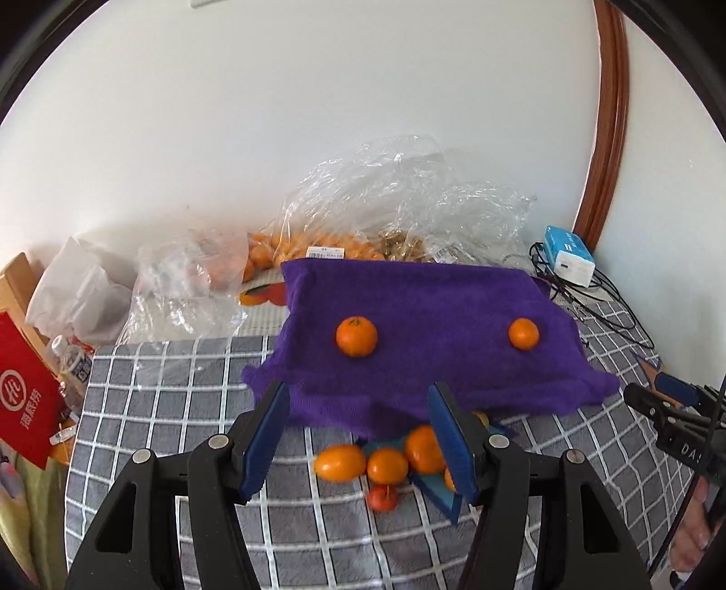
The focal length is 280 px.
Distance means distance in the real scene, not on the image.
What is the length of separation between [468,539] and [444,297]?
0.294 m

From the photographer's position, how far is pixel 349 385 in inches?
10.22

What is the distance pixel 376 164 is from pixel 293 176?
0.152 metres

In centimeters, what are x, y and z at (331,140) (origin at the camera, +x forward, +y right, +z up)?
(37.7, -4.3, 27.6)

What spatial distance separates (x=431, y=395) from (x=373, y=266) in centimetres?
27.4

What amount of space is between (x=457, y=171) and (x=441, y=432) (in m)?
0.472

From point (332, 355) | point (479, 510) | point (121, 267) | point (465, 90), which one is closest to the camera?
point (479, 510)

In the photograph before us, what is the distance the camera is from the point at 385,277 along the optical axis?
1.202ft

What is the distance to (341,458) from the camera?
0.190 meters

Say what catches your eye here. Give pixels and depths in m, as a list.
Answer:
- purple fluffy towel (422, 326): 0.325 m

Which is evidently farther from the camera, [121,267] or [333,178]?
[121,267]

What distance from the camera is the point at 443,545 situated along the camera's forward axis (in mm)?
152

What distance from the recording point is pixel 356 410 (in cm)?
20.8

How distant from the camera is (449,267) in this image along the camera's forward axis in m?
0.369

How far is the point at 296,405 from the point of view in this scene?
21.1cm

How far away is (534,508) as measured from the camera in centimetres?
16.5

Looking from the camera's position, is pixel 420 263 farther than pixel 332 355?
Yes

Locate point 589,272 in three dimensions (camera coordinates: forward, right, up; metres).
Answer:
(0.391, 0.438, 0.082)
